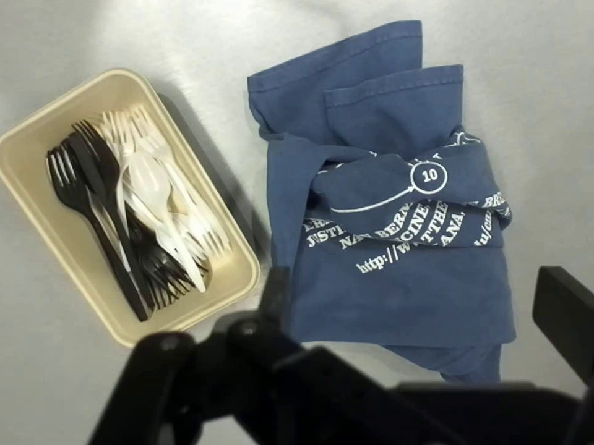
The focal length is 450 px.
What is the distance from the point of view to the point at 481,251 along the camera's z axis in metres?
0.370

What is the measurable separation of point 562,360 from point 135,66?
1.681ft

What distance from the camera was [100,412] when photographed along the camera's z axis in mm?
495

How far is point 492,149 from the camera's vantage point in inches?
16.39

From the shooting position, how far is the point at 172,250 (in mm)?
422

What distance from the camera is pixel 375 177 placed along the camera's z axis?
0.336m

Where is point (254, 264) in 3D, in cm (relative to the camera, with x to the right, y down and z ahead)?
(-3.7, 3.6, 39.8)

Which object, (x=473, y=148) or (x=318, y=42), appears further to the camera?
(x=318, y=42)

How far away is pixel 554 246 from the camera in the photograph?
434mm

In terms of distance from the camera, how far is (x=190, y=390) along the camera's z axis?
0.108 metres

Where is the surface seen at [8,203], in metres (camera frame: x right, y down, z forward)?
(-0.273, -0.019, 0.448)

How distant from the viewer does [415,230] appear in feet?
1.143

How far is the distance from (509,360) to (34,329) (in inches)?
19.24

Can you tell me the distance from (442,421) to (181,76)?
15.72 inches

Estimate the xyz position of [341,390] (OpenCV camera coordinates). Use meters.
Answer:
(0.009, 0.032, 0.086)

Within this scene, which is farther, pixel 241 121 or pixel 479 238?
pixel 241 121

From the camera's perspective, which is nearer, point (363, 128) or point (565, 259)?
point (363, 128)

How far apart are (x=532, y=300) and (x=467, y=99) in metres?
0.213

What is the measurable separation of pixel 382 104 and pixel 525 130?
0.476 ft

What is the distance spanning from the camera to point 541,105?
40.6cm

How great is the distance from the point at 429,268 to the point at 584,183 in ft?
0.612
